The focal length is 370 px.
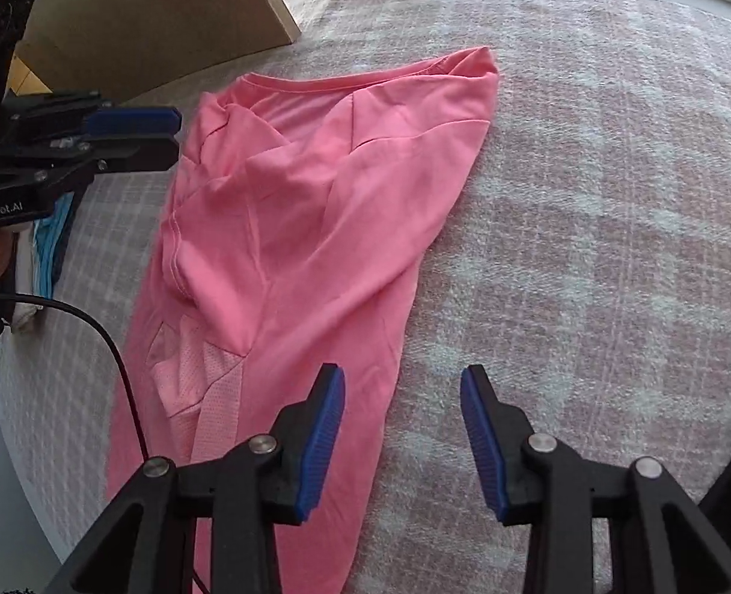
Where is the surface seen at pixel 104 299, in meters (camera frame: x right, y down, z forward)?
(-0.263, 0.006, 0.305)

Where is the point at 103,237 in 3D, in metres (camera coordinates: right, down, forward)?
(-0.300, -0.062, 0.339)

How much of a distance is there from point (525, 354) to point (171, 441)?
0.23 meters

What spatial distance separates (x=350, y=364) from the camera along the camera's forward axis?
17.7 centimetres

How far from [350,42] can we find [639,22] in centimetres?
23.1

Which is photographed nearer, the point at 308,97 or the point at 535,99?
the point at 535,99

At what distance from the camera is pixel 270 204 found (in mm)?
205

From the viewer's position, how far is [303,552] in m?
0.16

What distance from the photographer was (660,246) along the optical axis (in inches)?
5.39

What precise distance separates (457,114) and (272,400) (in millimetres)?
182

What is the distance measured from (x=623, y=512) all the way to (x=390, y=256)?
0.477 feet

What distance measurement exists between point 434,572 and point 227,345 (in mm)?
163

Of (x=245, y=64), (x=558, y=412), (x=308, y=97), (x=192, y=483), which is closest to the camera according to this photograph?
(x=192, y=483)

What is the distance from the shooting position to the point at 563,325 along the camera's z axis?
5.92 inches

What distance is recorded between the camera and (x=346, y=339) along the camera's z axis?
17.8 cm

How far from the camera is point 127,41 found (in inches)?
11.04

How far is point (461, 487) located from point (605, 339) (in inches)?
3.70

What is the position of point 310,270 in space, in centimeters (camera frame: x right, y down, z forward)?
(-2.8, -1.3, 18.9)

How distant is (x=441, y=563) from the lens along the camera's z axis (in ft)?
0.47

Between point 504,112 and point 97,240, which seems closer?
point 504,112

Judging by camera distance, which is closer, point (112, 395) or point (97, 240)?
point (112, 395)

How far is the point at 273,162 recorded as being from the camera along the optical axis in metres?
0.20

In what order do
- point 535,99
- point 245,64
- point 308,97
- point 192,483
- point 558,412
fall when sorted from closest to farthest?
point 192,483 < point 558,412 < point 535,99 < point 308,97 < point 245,64
